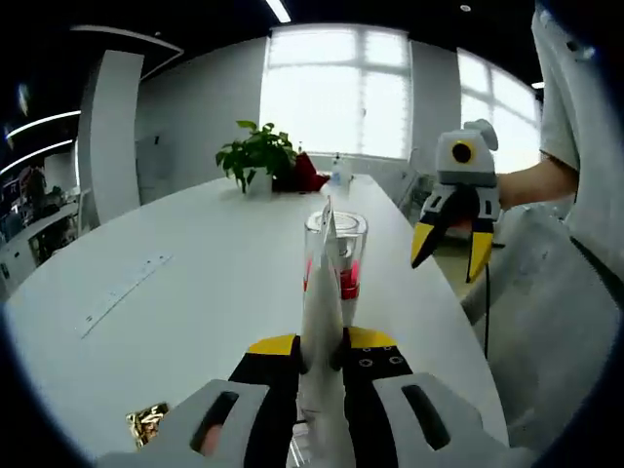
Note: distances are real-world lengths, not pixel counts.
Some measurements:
the spot at (230, 134) distance from the spot at (192, 175) - 0.82 m
the spot at (230, 134) camera range - 2.19 m
depth reading for the spot at (411, 195) - 2.24 m
depth separation the spot at (483, 197) to the spot at (417, 193) - 2.02 m
the spot at (253, 318) vs the spot at (192, 175) closest - The spot at (253, 318)
the spot at (283, 219) distance from lens - 0.61 m
